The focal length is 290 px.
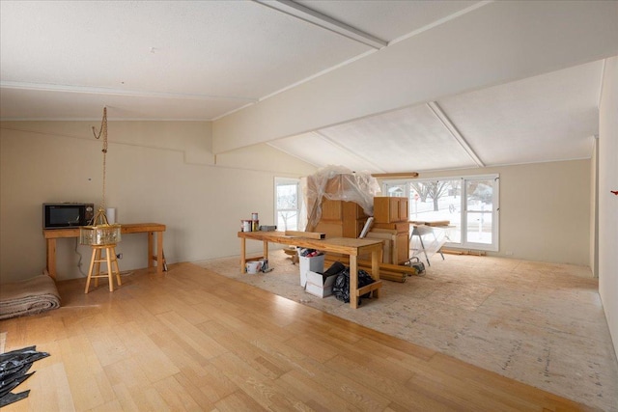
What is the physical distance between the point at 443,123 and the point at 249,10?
3475 mm

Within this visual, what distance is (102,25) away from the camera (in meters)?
2.02

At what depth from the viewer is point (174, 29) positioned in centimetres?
217

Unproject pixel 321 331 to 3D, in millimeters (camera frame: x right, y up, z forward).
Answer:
(106, -1104, 2539)

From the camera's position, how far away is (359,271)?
3562 millimetres

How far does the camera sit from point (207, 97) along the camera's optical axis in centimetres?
390

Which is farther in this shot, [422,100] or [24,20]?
[422,100]

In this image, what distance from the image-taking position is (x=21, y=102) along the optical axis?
3.20 m

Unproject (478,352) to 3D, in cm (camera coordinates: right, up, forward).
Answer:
(129, -111, 219)

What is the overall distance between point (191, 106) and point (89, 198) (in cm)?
211

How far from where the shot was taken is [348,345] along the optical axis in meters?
2.29

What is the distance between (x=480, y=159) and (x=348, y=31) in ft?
15.5

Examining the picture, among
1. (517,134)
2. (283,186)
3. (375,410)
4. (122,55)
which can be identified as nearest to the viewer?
(375,410)

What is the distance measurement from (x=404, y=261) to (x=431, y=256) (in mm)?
1397

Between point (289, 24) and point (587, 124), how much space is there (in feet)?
14.5

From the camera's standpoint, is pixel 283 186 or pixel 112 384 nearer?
pixel 112 384

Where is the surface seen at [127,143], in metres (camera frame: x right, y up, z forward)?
(-3.00, 1.04, 4.79)

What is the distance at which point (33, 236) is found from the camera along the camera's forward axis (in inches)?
156

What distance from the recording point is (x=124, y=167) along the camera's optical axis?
476 centimetres

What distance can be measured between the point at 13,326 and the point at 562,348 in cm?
471

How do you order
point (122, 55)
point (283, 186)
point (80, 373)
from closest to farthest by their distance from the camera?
point (80, 373) < point (122, 55) < point (283, 186)

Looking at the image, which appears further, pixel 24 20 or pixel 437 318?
pixel 437 318

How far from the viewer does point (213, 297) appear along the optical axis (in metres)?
3.43
